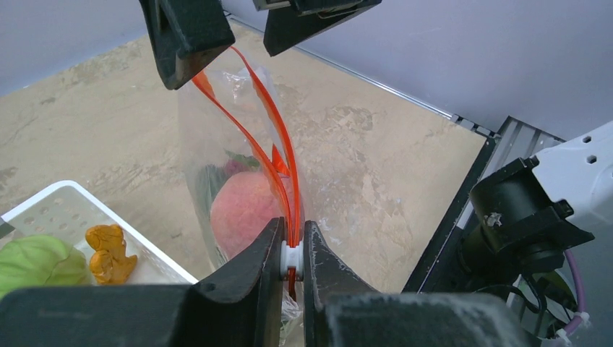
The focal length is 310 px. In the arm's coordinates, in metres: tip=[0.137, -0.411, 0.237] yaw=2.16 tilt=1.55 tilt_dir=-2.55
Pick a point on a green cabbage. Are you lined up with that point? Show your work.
Green cabbage: pixel (41, 260)
Going straight down, the gripper lands at: (296, 343)
Error right in the picture ≈ -0.228 m
Error up in the picture ≈ 0.043 m
Picture right, in the arm's axes = (cos(yaw), sin(yaw)) = (cos(2.16), sin(2.16)) = (-0.556, 0.831)
Picture up, in the arm's axes = (-sin(yaw), cos(yaw)) = (-0.831, -0.556)
Move = error right * picture right + error up * picture up = -0.228 * (-0.556, 0.831) + 0.043 * (-0.831, -0.556) = (0.091, -0.213) m
Goal = tip + move = (0.137, -0.411) + (0.091, -0.213) = (0.228, -0.624) m
Distance to move = sqrt(0.091^2 + (-0.213)^2) = 0.232 m
Lined up (within 0.02 m)? 0.232 >= 0.02, so no
